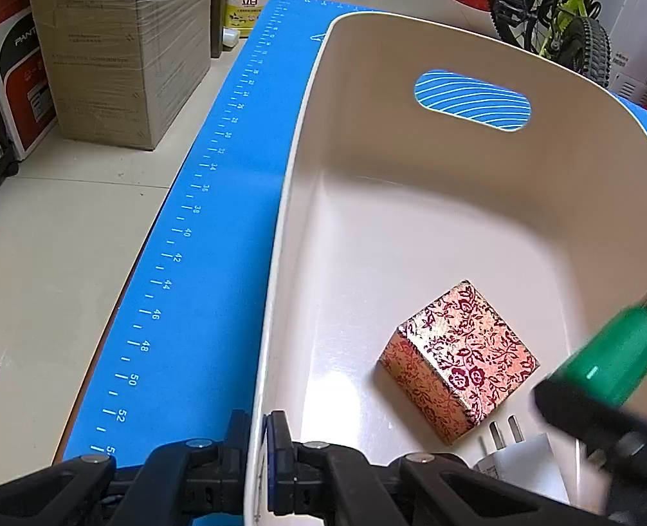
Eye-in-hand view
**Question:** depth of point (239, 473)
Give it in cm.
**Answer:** About 9.2 centimeters from the camera.

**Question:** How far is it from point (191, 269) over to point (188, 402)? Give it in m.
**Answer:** 0.081 meters or so.

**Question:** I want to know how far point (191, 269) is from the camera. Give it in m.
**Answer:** It's 0.269 meters away.

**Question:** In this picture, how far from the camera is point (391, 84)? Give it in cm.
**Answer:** I'd estimate 28.9 centimeters.

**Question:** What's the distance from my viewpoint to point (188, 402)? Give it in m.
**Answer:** It's 0.221 meters away.

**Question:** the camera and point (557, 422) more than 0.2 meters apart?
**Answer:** No.

